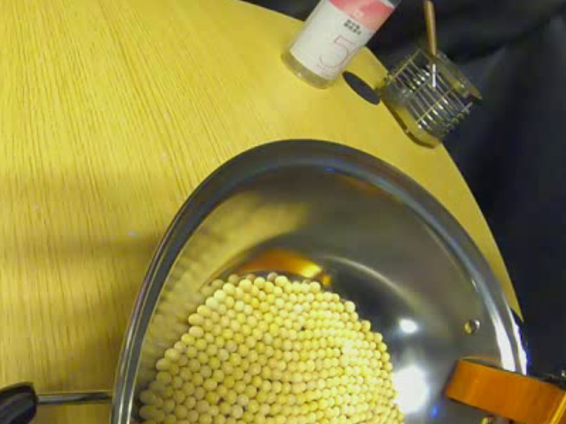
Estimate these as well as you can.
Prompt: Distance from camera to the pot near x=338, y=193: does it exceed 20 inches?
Response: No

Prompt: Q: distance between the pot near x=338, y=193 and point x=308, y=392, in inches?
Response: 4

Prompt: Which is the far one, point x=254, y=226 or point x=395, y=152?
Response: point x=395, y=152

Prompt: How far is it from point x=9, y=128 over to point x=395, y=152, in inches?
Response: 15

Prompt: camera to point x=308, y=392 longer than camera to point x=199, y=396?
Response: Yes

Prompt: Tell me the distance from the viewpoint to point x=41, y=169. In inches, please.
Response: 8

Prompt: Does point x=250, y=268 fall at a range of less than 7 inches from the camera?
Response: No

